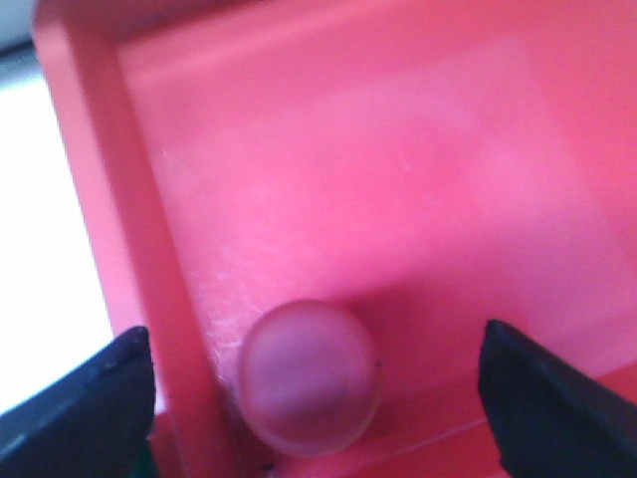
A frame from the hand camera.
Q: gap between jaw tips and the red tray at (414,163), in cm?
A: 12.5 centimetres
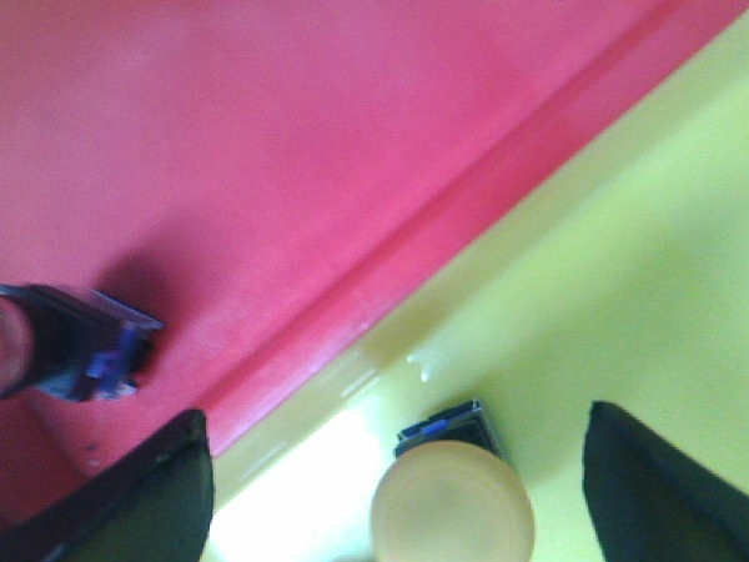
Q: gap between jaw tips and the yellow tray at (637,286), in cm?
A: 12.4 centimetres
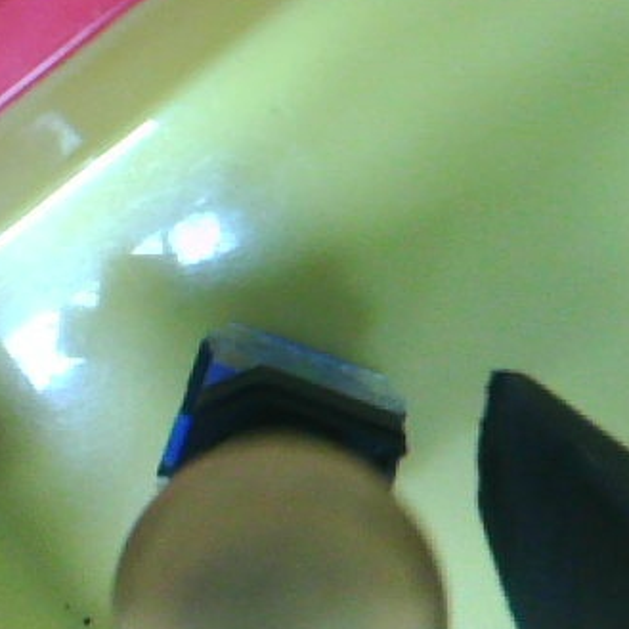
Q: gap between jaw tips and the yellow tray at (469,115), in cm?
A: 8.8 centimetres
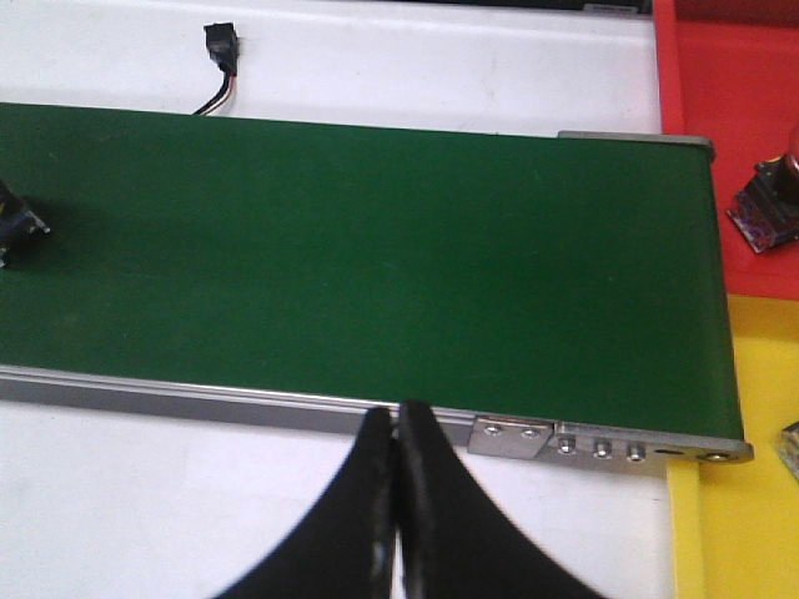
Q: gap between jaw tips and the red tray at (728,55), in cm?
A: 42.9 centimetres
